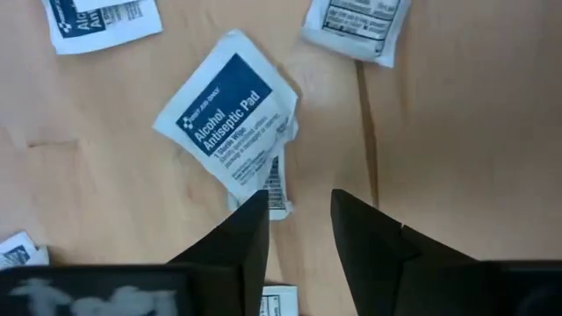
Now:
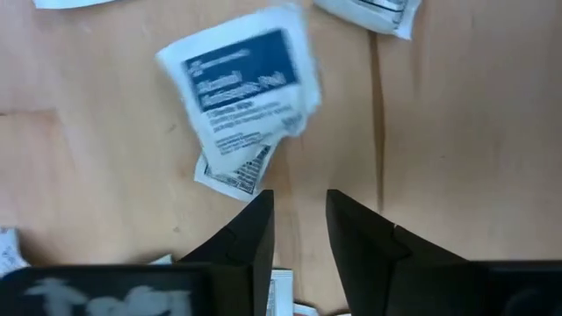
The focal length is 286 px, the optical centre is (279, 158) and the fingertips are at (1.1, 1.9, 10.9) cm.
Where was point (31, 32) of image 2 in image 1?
[54, 73]
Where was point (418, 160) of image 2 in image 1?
[411, 171]
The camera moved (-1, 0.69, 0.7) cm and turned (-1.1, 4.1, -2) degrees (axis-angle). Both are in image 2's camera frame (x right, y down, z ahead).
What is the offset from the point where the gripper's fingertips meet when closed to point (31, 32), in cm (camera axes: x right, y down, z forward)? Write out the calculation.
Same point in image 1: (54, 73)
Lens distortion: small
With the camera's turn undone = (54, 73) rotated by (1.1, -4.1, 2) degrees = (21, 53)
Shift in y = 53 - 32 = 21 px
Pixels from centre = 53 - 158 = -105 px
Depth = (focal length * move down - pixels from centre * move ahead) / shift = (286 * 0.69 - (-105) * 0.7) / 21 = (197.34 - (-73.5)) / 21 = 270.84 / 21 = 12.9 cm
Right of the camera ≈ -11.3 cm
Down from the camera ≈ -5.8 cm
Offset = (right, down, depth) - fingertips = (-11.3, -5.8, 12.9) - (1.1, 1.9, 10.9) = (-12.4, -7.7, 2.0) cm
Between the fingers? no
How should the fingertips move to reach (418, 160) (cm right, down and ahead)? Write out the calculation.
Same point in image 1: (411, 171)
Lens distortion: small
With the camera's turn undone = (411, 171) rotated by (1.1, -4.1, 2) degrees = (386, 169)
Shift in x = 386 - 418 = -32 px
Pixels from centre = 386 - 279 = 107 px
Depth = (focal length * move right - pixels from centre * move ahead) / shift = (286 * (-1) - 107 * 0.7) / (-32) = (-286 - 74.9) / (-32) = -360.9 / (-32) = 11.3 cm
Right of the camera = (x - centre x) * depth / focal length = (418 - 279) * 11.3 / 286 = 5.5 cm
Down from the camera = (y - centre y) * depth / focal length = (160 - 158) * 11.3 / 286 = 0.1 cm
Offset = (right, down, depth) - fingertips = (5.5, 0.1, 11.3) - (1.1, 1.9, 10.9) = (4.4, -1.8, 0.4) cm
Between the fingers? maybe
